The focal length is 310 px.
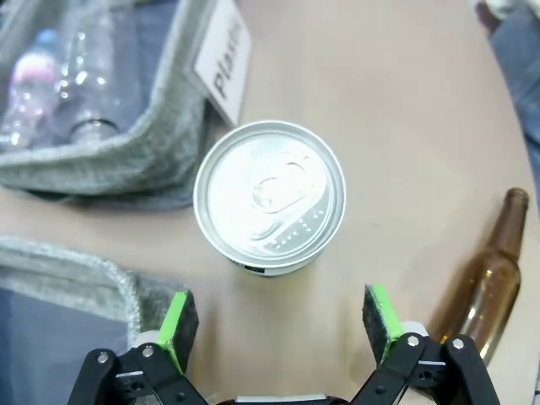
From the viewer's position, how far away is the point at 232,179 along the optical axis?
0.108 m

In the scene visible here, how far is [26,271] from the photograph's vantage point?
192 mm

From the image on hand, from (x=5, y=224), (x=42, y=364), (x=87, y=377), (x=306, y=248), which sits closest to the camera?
(x=87, y=377)

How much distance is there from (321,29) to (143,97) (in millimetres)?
204

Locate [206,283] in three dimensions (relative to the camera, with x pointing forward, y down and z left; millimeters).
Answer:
(216, 55, 47)

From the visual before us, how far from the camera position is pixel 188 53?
0.173 m

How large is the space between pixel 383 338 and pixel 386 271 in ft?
0.435

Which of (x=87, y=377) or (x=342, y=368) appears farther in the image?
(x=342, y=368)

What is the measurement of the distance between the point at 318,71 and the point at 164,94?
18.3cm

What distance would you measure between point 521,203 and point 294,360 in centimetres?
23.1

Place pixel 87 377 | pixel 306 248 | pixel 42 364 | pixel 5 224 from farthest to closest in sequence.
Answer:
pixel 5 224 > pixel 42 364 > pixel 306 248 > pixel 87 377

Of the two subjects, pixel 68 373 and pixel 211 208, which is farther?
pixel 68 373

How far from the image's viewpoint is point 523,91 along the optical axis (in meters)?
0.285

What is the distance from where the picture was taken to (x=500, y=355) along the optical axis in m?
0.198

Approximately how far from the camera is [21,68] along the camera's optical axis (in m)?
0.197

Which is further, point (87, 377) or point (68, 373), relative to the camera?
point (68, 373)

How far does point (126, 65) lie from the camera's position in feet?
0.722

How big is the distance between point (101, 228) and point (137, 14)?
257mm

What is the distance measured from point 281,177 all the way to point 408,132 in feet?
0.684

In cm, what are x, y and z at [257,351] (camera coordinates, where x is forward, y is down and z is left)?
(20.2, 10.1, 0.9)

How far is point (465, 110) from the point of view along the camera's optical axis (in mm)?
276

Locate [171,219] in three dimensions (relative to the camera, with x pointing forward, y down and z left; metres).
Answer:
(0.230, 0.009, 0.077)

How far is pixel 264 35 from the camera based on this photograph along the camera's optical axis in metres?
0.295
